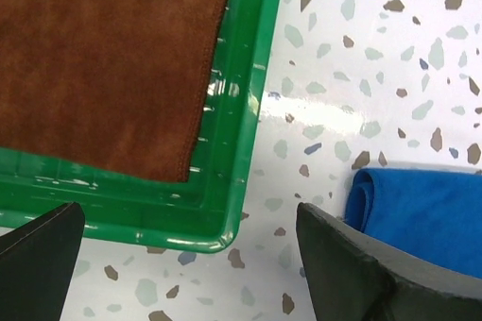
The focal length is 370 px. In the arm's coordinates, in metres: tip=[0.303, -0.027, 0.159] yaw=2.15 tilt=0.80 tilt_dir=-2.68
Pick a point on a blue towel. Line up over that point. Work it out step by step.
Blue towel: pixel (442, 217)
Going straight down, the gripper lands at: (175, 175)
Gap right in the picture ≈ 0.236 m
Gap up in the picture ≈ -0.045 m
Picture right, in the arm's axes = (cos(yaw), sin(yaw)) = (cos(2.15), sin(2.15)) = (-0.547, 0.837)
Picture up, in the arm's axes = (-sin(yaw), cos(yaw)) = (-0.837, -0.547)
Move = gap right × picture right + gap up × picture up = 0.236 × (-0.547, 0.837) + (-0.045) × (-0.837, -0.547) = (-0.091, 0.222) m
Goal = tip + move = (0.303, -0.027) + (-0.091, 0.222) = (0.212, 0.195) m
Distance to move = √((-0.091)² + 0.222²) = 0.240 m
Lined up before moving (within 0.02 m)? 0.240 ≥ 0.02, so no
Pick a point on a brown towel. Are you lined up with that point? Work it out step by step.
Brown towel: pixel (49, 44)
Going straight down, the gripper lands at: (175, 175)
Gap right in the picture ≈ -0.087 m
Gap up in the picture ≈ 0.092 m
Picture right, in the arm's axes = (cos(yaw), sin(yaw)) = (cos(2.15), sin(2.15)) = (-0.547, 0.837)
Picture up, in the arm's axes = (-sin(yaw), cos(yaw)) = (-0.837, -0.547)
Move = gap right × picture right + gap up × picture up = -0.087 × (-0.547, 0.837) + 0.092 × (-0.837, -0.547) = (-0.029, -0.123) m
Goal = tip + move = (0.303, -0.027) + (-0.029, -0.123) = (0.274, -0.150) m
Distance to move = √((-0.029)² + (-0.123)²) = 0.126 m
Lined up (within 0.02 m)? 0.126 ≥ 0.02, so no
